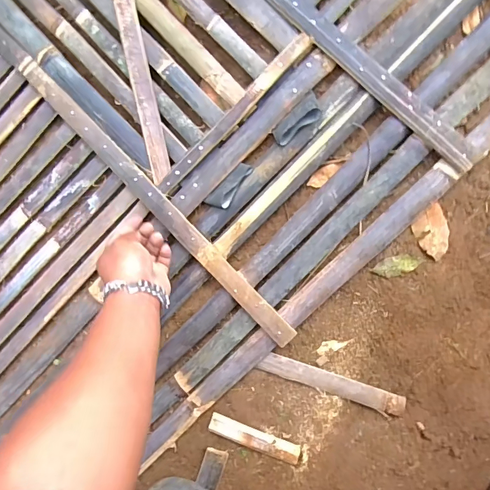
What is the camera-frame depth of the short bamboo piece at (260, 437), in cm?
55.9
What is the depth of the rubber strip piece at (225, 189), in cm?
55.3
